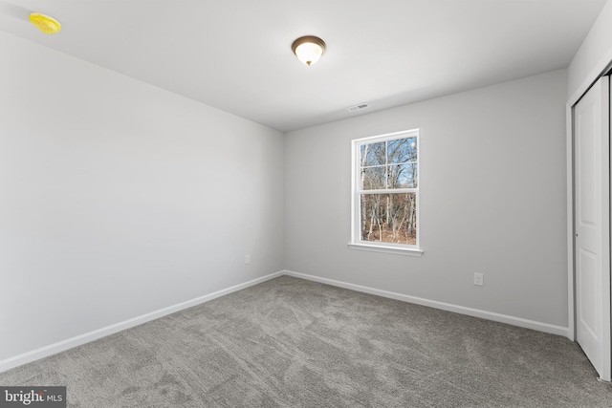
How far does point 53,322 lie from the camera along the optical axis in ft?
7.22

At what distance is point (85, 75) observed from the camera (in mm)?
2391

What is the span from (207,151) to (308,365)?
2680 millimetres

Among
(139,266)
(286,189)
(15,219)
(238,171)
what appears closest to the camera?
(15,219)

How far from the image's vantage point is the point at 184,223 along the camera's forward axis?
3.16 m

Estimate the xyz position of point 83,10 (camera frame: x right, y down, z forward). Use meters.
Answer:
(-1.50, -1.31, 1.80)

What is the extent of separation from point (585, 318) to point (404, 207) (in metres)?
1.88

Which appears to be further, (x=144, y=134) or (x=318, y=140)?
(x=318, y=140)

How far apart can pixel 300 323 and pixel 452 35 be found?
2.86 metres

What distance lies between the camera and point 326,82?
110 inches

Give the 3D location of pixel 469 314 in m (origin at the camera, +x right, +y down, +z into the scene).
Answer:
(1.79, 1.21, 2.90)

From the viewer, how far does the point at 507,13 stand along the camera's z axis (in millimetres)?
1801

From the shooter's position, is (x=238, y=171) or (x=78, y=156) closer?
(x=78, y=156)

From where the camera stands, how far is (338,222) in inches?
157

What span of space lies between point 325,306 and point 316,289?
25.3 inches

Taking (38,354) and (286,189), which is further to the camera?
(286,189)

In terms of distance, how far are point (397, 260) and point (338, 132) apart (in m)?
2.00

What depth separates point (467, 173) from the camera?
9.70ft

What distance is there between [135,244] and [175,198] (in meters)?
0.64

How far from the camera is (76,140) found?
234cm

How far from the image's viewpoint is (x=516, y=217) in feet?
8.79

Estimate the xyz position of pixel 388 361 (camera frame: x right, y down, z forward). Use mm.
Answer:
(640, 1221, 2061)

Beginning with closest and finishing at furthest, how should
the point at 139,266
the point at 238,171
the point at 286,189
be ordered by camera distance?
the point at 139,266
the point at 238,171
the point at 286,189
